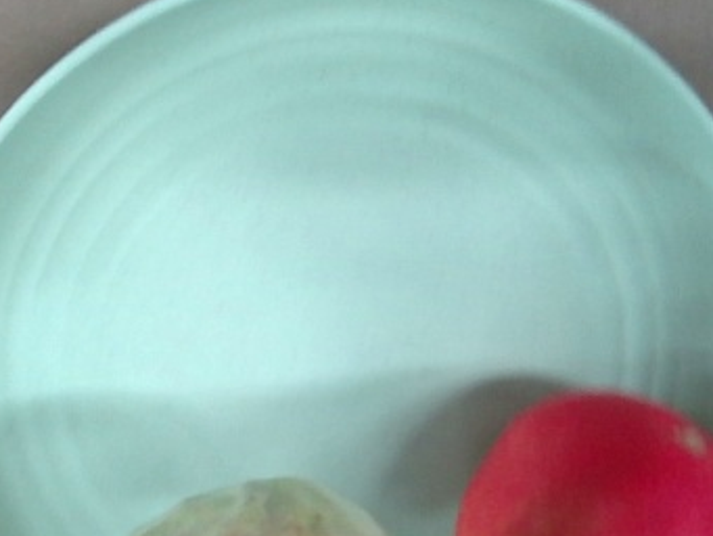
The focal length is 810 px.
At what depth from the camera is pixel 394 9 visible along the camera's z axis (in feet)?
0.658

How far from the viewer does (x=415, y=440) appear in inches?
9.41

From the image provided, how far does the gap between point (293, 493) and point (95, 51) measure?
0.107 meters

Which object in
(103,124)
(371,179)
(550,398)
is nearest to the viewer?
(103,124)

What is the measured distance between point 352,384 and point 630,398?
0.075 metres

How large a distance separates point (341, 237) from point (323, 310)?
2.1cm

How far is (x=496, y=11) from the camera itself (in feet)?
0.659

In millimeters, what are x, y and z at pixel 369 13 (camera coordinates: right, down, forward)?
(3, -61, 201)

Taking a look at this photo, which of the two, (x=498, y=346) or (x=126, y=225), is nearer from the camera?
(x=126, y=225)

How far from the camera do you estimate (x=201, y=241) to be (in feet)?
0.701

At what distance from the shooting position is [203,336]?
0.221m

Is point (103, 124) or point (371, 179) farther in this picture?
point (371, 179)

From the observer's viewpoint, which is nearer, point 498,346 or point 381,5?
point 381,5

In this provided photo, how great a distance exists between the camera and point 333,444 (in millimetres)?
235

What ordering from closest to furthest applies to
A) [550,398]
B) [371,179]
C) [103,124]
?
[103,124] < [371,179] < [550,398]

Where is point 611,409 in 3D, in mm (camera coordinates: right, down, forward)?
(65, 36, 208)

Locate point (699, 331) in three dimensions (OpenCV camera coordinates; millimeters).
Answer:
(96, 18, 231)

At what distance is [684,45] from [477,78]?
5.7cm

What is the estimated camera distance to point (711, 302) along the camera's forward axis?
0.228m

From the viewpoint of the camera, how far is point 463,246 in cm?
22.5

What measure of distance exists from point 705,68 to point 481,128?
63mm

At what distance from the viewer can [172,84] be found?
0.198 meters

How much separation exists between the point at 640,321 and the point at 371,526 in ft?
0.388
